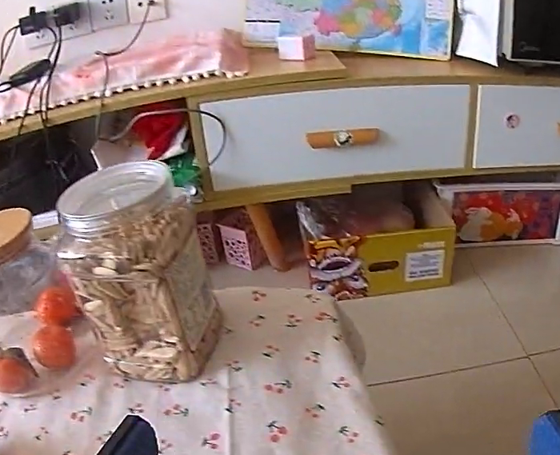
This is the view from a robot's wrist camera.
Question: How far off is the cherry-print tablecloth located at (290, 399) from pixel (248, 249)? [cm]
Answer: approx. 68.8 centimetres

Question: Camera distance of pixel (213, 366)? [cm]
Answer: approx. 37.3 centimetres

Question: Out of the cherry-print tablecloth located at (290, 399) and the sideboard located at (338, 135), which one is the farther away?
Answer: the sideboard

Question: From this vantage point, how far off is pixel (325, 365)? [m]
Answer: approx. 0.369 metres

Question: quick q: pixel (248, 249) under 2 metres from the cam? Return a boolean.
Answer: true

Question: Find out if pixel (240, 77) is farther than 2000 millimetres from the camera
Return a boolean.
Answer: false

